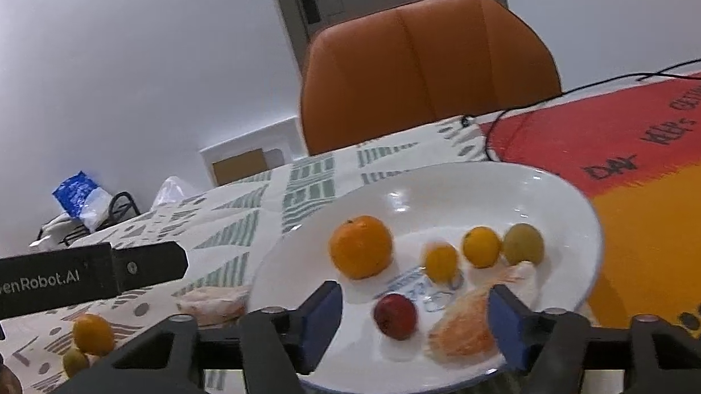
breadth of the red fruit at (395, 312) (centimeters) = 2.5
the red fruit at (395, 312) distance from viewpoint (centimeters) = 21.6
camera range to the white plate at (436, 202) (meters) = 0.315
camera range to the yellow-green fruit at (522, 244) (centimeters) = 23.7
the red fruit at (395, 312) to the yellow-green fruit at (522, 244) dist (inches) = 3.2
